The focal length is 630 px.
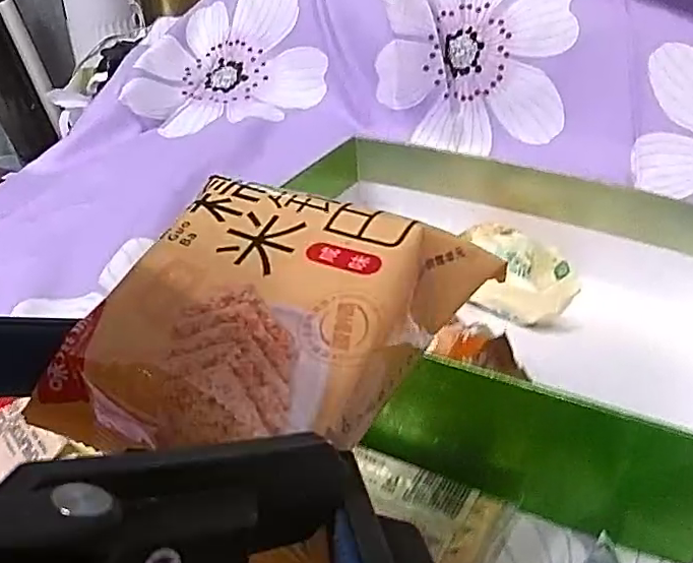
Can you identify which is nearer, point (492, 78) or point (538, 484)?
point (538, 484)

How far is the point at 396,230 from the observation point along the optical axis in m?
0.129

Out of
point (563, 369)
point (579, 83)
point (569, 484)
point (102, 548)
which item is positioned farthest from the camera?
point (579, 83)

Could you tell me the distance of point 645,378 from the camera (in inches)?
12.29

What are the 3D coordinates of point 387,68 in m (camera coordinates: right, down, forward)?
(0.047, -0.219, 0.621)

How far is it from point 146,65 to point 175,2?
0.622m

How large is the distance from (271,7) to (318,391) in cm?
66.2

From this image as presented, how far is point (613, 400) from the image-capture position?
11.83 inches

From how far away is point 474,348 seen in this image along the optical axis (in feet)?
0.824

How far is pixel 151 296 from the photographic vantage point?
0.123 meters

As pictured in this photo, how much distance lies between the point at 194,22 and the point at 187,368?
0.718 metres

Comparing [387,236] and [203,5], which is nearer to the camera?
[387,236]

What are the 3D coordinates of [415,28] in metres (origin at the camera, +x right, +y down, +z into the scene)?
(0.073, -0.246, 0.577)

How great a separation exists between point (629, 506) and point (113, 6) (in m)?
1.221

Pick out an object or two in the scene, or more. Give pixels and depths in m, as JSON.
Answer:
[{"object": "box", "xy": [577, 461], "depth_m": 0.217}]

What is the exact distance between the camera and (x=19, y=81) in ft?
4.108

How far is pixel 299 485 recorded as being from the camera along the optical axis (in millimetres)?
88

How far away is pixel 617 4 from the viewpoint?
1.647 feet
